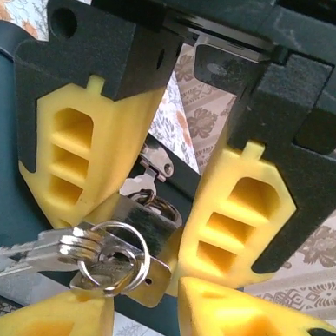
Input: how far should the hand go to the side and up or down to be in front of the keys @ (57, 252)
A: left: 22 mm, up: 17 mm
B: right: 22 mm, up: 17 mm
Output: A: left: 22 mm, up: 17 mm
